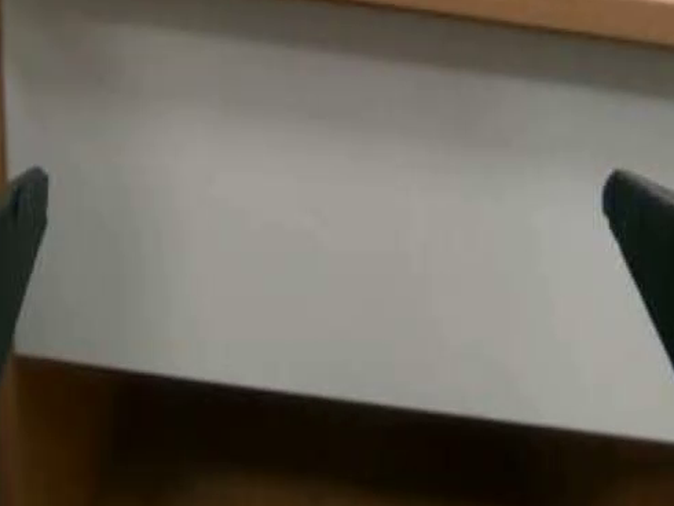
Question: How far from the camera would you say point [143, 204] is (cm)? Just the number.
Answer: 29

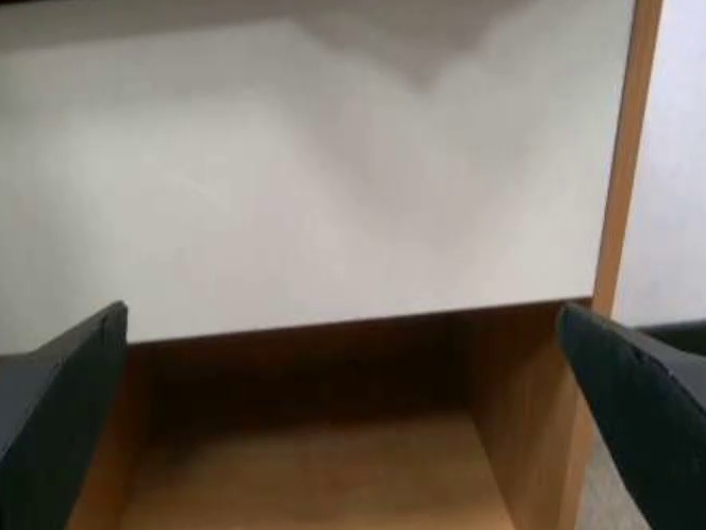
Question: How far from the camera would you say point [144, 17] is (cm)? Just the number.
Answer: 24

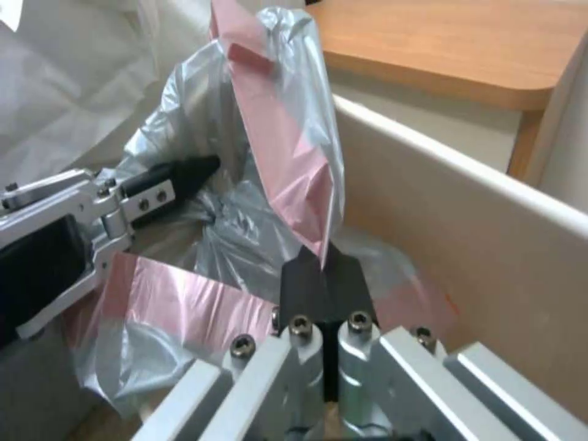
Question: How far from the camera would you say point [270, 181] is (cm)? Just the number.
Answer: 12

